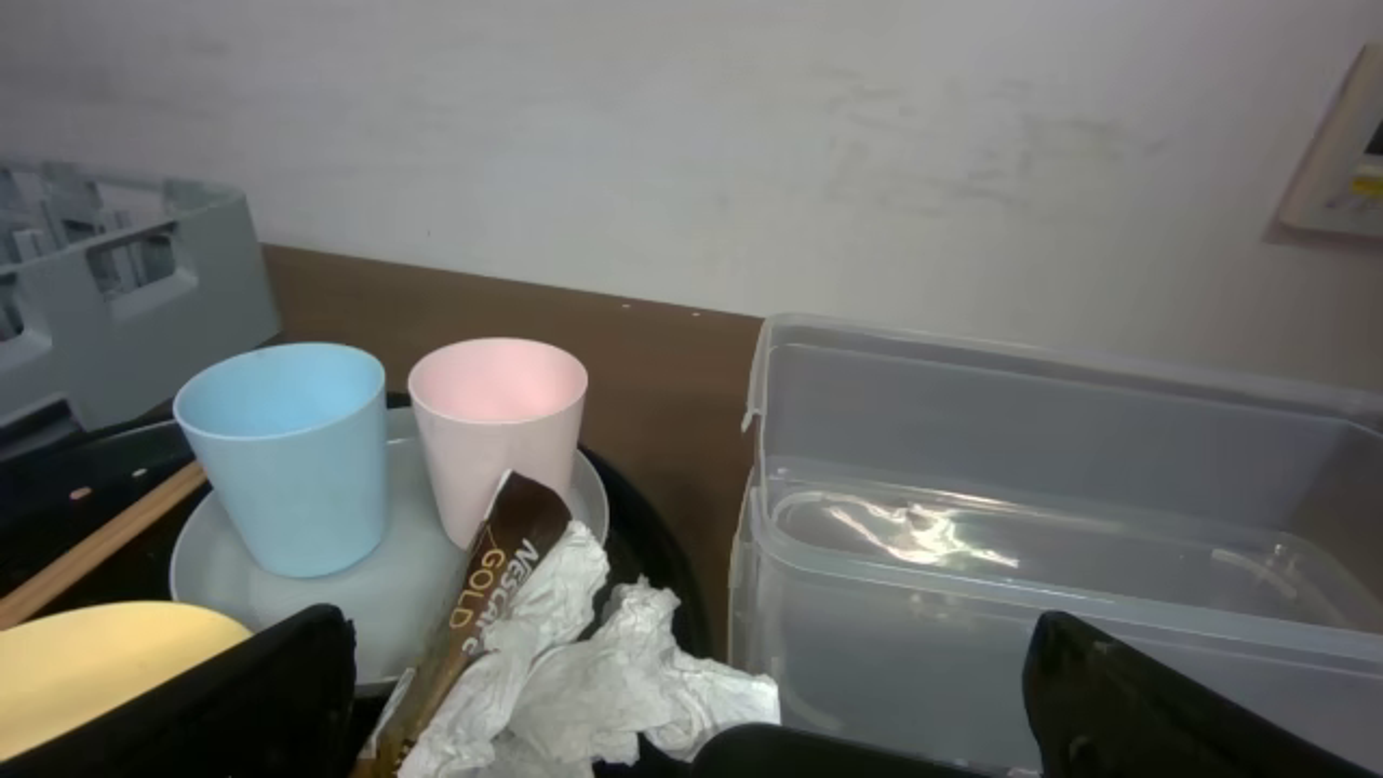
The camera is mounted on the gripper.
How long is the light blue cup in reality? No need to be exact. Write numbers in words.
Ten centimetres
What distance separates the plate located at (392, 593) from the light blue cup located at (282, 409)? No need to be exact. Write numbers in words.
Ten centimetres
